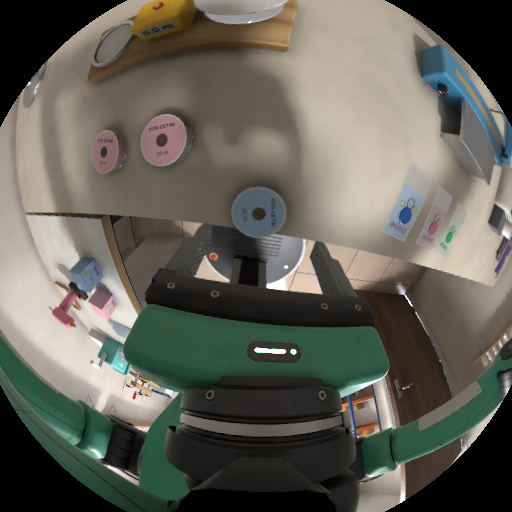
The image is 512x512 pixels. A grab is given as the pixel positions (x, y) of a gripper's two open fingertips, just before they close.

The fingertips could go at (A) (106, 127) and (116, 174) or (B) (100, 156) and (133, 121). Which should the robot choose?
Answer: A

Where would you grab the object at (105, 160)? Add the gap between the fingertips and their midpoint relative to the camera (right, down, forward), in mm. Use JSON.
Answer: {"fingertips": [[111, 177], [112, 123]], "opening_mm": 90, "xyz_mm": [-226, -164, 164]}

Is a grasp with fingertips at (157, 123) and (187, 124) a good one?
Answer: No

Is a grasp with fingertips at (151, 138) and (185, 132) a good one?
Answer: No

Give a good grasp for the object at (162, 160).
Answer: [[164, 172], [173, 108]]

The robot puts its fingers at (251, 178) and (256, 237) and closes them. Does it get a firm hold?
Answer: Yes

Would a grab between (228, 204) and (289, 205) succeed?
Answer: Yes

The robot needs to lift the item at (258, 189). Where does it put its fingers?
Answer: [[225, 207], [291, 212]]

